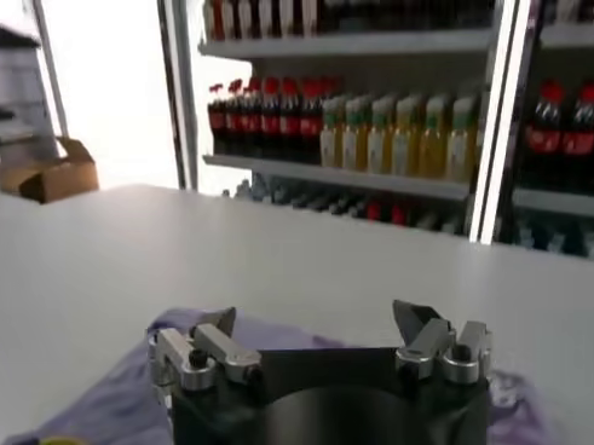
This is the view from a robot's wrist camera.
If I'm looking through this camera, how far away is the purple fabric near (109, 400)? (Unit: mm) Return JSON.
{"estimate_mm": 267}
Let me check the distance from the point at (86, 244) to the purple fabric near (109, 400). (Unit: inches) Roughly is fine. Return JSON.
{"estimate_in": 10}
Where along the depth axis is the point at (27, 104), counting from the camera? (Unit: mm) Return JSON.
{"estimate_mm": 2791}
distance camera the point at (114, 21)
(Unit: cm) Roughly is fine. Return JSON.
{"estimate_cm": 225}
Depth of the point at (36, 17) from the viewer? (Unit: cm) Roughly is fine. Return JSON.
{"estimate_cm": 257}
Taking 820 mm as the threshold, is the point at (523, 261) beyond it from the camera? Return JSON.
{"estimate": false}
